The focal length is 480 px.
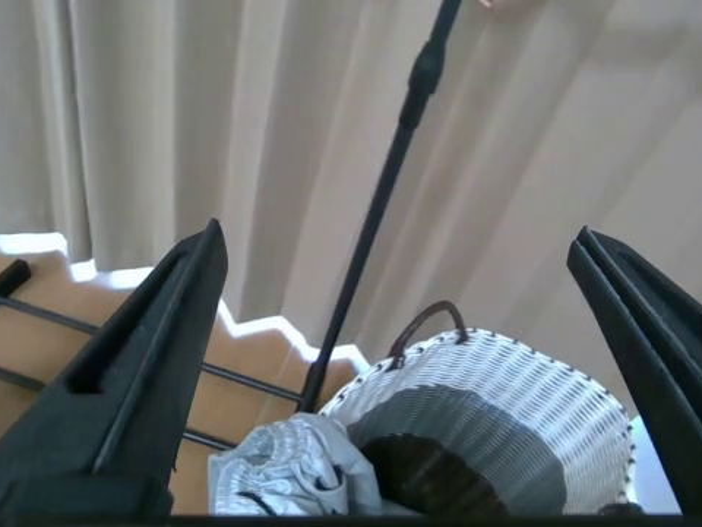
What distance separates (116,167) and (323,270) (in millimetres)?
463

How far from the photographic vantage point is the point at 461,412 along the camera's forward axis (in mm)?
834

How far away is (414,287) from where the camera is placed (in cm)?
107.2

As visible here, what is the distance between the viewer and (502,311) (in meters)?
1.08

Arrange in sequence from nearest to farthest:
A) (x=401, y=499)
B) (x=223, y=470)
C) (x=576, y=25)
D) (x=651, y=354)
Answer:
1. (x=651, y=354)
2. (x=223, y=470)
3. (x=576, y=25)
4. (x=401, y=499)

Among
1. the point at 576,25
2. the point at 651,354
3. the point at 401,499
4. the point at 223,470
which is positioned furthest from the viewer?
the point at 401,499

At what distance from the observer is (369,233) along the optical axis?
2.062 ft

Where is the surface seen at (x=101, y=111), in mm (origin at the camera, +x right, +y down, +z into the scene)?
(-449, -274, 884)

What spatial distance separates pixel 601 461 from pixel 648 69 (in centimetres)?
59.7

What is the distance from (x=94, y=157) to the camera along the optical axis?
0.94m

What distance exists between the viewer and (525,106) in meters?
0.78

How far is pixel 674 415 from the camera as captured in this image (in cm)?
12.3

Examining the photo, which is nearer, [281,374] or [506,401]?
[506,401]

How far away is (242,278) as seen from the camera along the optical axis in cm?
107.9

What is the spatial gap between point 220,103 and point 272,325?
52.4 cm

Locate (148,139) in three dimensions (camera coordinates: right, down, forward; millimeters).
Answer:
(-378, -232, 917)

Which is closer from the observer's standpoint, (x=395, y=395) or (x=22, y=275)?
(x=395, y=395)

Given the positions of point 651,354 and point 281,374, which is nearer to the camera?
point 651,354

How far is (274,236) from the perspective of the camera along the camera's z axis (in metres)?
1.01

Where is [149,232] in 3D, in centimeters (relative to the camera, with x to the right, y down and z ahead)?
(-44.5, -7.0, 108.9)

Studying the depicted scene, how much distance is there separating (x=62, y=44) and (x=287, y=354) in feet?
2.38

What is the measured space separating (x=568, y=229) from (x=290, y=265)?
579 millimetres

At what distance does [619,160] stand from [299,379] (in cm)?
77.0
